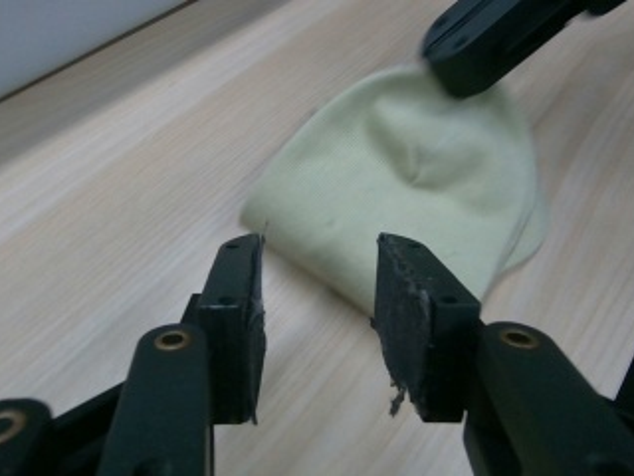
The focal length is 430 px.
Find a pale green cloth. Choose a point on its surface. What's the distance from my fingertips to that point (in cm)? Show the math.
Where the fingertips would meet: pixel (324, 266), depth ≈ 11.4 cm
Pale green cloth: pixel (409, 161), depth ≈ 15.1 cm
Ahead = object depth − fingertip depth = 15.1 − 11.4 = 3.7 cm
Right of the fingertips ≈ 3.3 cm
Down from the fingertips ≈ -3.4 cm
Distance = √(ahead² + right² + down²) = √(3.7² + 3.3² + (-3.4)²) = 6.0 cm
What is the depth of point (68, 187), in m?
0.163
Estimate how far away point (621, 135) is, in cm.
20.3
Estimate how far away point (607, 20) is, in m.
0.249
